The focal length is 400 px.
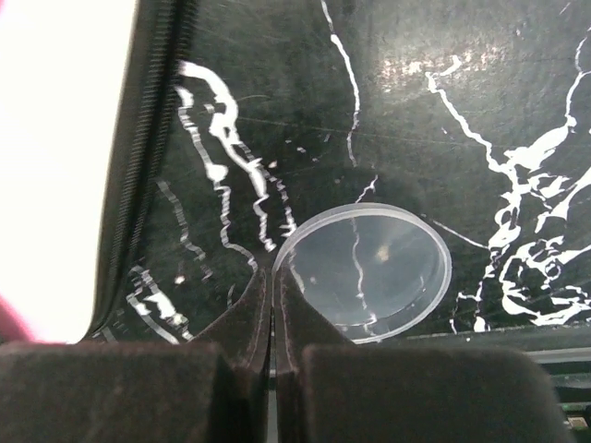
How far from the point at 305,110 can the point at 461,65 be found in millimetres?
50

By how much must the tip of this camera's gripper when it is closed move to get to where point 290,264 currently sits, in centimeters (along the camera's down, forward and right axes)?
(-0.3, 2.1, 0.6)

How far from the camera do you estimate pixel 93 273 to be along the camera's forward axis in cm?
15.7

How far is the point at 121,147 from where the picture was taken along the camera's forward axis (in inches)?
5.06

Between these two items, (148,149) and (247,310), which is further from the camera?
(148,149)

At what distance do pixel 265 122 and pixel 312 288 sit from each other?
0.252ft

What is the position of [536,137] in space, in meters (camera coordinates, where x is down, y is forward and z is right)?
(-0.028, 0.135, 0.080)

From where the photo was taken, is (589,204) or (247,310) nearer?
(247,310)

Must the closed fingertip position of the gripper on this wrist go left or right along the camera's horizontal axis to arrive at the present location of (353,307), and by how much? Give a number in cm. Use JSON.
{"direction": "right", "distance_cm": 3.4}

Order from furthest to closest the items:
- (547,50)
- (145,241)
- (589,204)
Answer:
(145,241), (589,204), (547,50)

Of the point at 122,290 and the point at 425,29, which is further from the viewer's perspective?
the point at 122,290

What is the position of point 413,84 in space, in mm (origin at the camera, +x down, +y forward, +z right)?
(-43, 128, 37)

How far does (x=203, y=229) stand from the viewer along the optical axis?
0.539ft

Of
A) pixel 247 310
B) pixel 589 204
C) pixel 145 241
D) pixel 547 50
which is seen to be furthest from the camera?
pixel 145 241

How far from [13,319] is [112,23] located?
0.448 ft

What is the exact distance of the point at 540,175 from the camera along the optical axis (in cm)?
14.2

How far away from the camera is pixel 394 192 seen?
14.9cm

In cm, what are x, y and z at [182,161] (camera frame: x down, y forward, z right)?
(-2.2, 14.8, -4.2)

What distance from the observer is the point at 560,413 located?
3.1cm

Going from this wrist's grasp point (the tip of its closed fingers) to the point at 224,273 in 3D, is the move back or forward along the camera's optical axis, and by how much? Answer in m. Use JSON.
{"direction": "forward", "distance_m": 0.028}

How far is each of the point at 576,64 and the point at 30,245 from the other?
20.0cm

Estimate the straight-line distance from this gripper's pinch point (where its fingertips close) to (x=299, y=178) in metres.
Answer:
0.039

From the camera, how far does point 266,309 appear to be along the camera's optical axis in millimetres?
101

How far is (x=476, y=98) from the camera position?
12.9 cm

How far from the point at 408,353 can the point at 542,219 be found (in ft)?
0.474

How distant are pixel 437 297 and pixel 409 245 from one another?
0.030 metres

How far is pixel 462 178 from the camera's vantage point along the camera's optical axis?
14.5 cm
